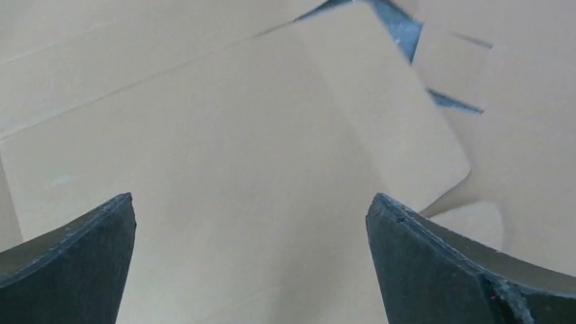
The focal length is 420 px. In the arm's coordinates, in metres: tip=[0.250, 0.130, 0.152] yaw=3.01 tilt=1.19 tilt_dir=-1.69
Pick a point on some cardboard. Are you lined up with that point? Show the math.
Cardboard: pixel (564, 139)
Going straight down, the gripper lands at: (259, 242)
Gap right in the picture: about 0.220 m
Gap up in the picture: about 0.070 m
Picture right, in the arm's axes = (cos(yaw), sin(yaw)) = (cos(3.01), sin(3.01)) = (-0.991, 0.131)
Picture up, in the arm's axes = (-sin(yaw), cos(yaw)) = (-0.131, -0.991)
Move = gap right * picture right + gap up * picture up = 0.220 * (-0.991, 0.131) + 0.070 * (-0.131, -0.991) = (-0.227, -0.041) m
New position = tip + move = (0.250, 0.130) + (-0.227, -0.041) = (0.023, 0.089) m
Distance to move = sqrt((-0.227)^2 + (-0.041)^2) = 0.231 m
Lined up (within 0.02 m)? 0.231 >= 0.02, so no
